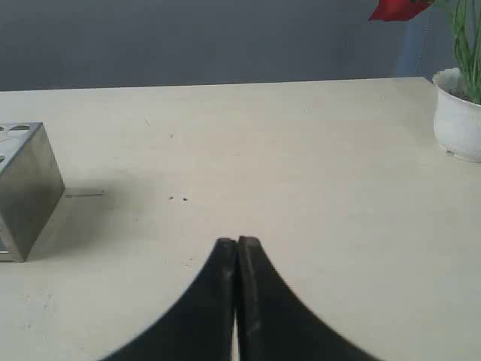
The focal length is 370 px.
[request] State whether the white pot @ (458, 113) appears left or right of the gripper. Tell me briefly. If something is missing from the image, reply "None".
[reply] The white pot @ (458, 113) lies to the gripper's right.
